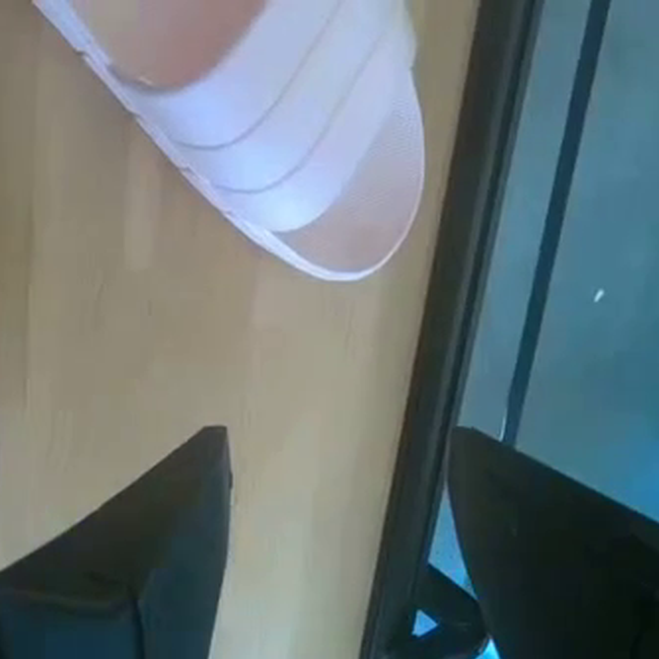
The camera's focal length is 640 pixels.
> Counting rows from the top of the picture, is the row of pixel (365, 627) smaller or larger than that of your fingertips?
larger
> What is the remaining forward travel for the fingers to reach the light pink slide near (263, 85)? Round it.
roughly 11cm
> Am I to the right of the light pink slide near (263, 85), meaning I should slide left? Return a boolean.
true
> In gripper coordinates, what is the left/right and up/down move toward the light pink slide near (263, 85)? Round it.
left: 1cm, up: 6cm
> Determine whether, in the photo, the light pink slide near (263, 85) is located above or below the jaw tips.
above
